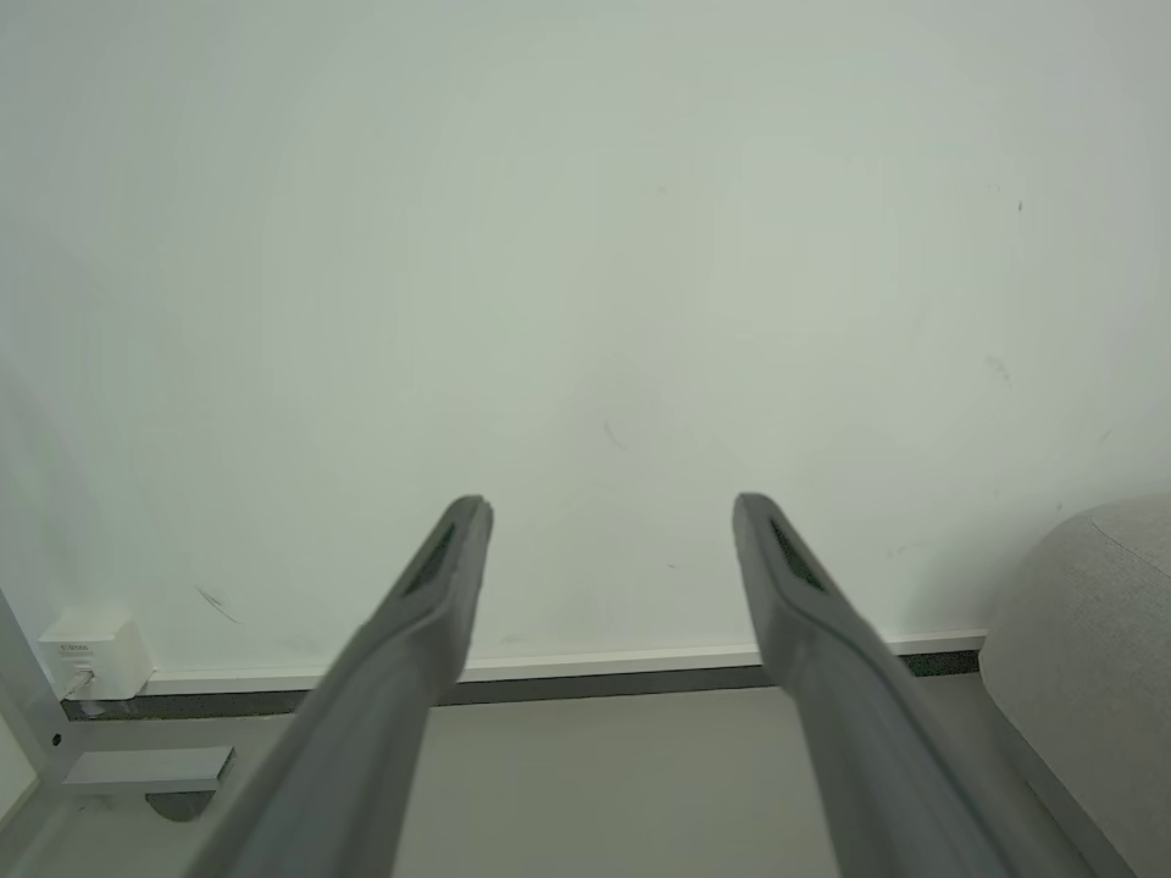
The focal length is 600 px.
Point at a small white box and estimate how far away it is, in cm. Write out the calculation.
Pixel: (94, 653)
Opposite edges: (78, 609), (114, 699)
Span in the image = √((114 - 78)² + (699 - 609)²) = 97 px
Actual span ≈ 11.3 cm
Distance from the camera = focal length × actual span / span in the image = 600 × 11.3 / 97 = 69.9 cm
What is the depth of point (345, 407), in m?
0.61
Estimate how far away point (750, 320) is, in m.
0.60
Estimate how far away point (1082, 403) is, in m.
0.66
